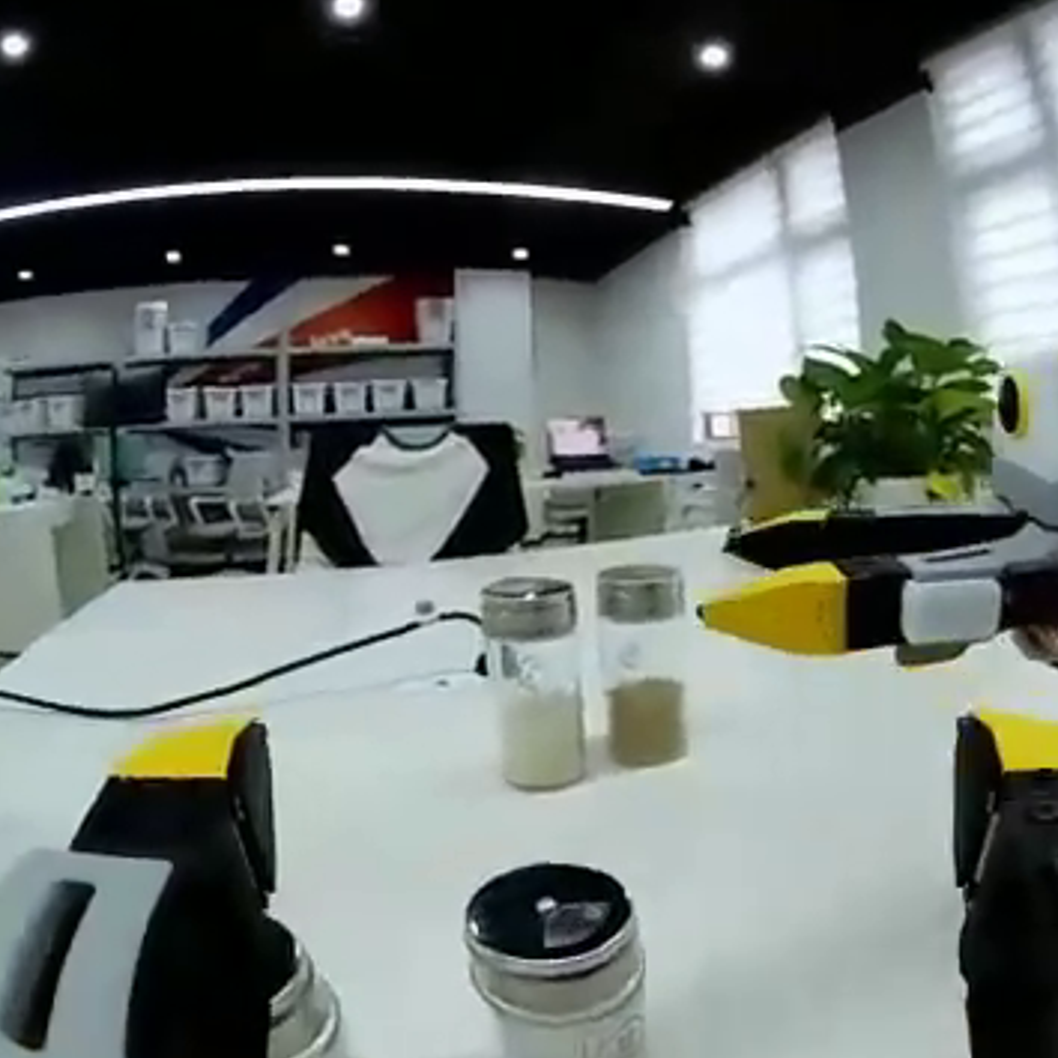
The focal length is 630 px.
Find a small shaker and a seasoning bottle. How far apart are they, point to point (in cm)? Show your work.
Small shaker: at (554, 948), depth ≈ 11.0 cm
Seasoning bottle: at (641, 599), depth ≈ 36.0 cm
Difference in the image plane ≈ 3.9 cm
Depth difference = 36.0 - 11.0 = 25.0 cm
Straight-line distance = sqrt(difference in the image plane^2 + depth difference^2) = sqrt(3.9^2 + 25.0^2) = 25.3 cm
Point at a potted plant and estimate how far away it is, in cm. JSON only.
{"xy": [901, 413], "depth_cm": 82.8}
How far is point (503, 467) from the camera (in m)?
1.217
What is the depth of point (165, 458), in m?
4.049
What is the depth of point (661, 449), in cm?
497.5
